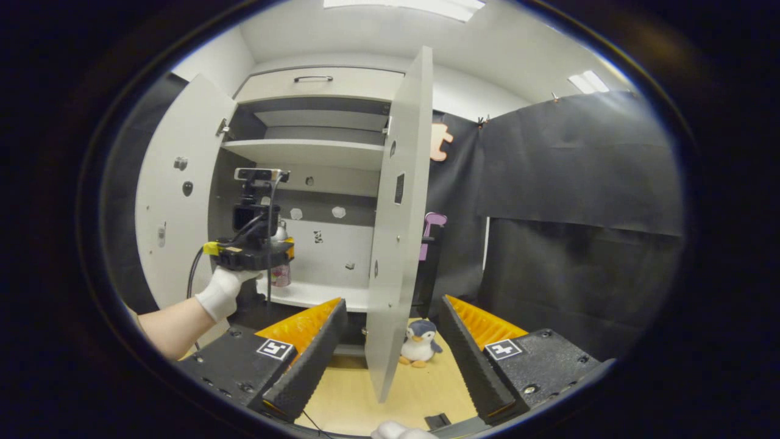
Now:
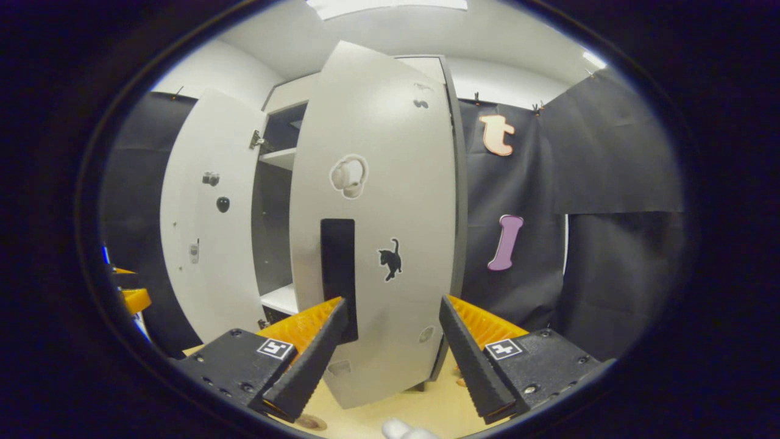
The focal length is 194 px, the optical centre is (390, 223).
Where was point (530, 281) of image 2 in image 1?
[451, 272]
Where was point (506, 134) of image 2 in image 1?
[443, 142]
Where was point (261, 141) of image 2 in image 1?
[226, 129]
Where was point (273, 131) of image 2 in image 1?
[238, 120]
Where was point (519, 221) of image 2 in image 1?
[443, 218]
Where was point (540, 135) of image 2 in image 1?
[476, 146]
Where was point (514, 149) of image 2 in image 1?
[447, 156]
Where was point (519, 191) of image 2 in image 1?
[446, 193]
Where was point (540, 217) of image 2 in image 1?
[464, 217]
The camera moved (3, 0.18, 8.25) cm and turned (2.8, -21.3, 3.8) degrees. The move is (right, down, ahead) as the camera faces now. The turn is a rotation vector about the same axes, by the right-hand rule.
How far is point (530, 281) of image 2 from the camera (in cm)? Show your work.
In image 1: (451, 272)
Lens distortion: too large to triangulate
Depth by eye ≈ 74.4 cm
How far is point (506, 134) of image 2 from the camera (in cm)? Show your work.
In image 1: (443, 142)
Lens distortion: too large to triangulate
Depth by eye ≈ 75.3 cm
